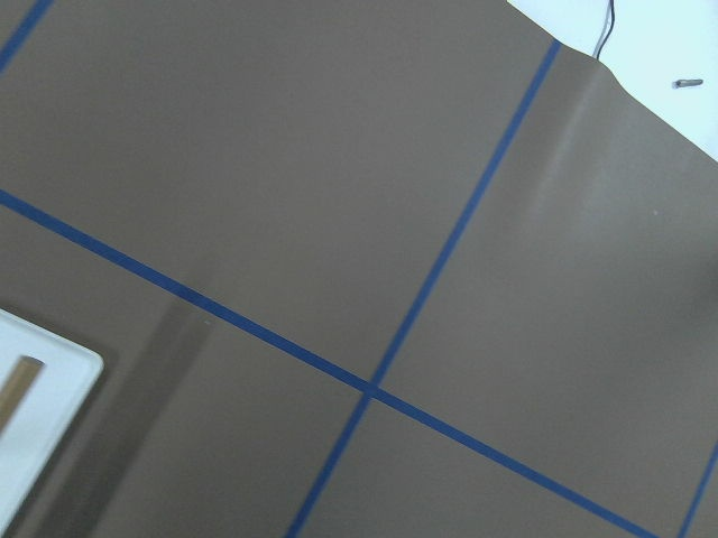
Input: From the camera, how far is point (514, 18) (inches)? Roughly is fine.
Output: It's 21 in away.
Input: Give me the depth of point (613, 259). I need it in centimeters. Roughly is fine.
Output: Around 55 cm.
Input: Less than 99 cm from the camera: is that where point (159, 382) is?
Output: Yes
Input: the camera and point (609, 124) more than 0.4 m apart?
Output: Yes
